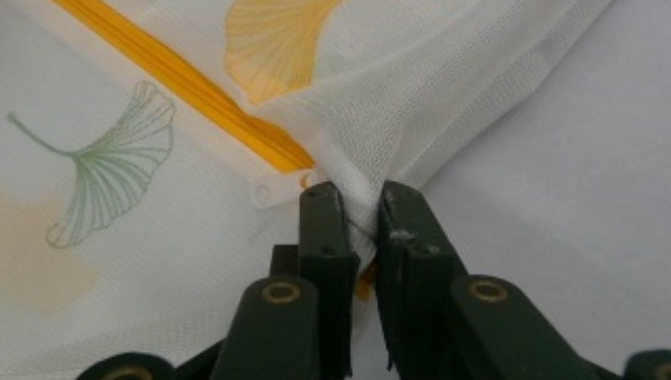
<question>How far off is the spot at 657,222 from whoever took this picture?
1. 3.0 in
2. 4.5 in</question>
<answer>2.</answer>
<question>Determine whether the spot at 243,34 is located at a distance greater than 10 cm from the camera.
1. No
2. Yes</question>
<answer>2.</answer>
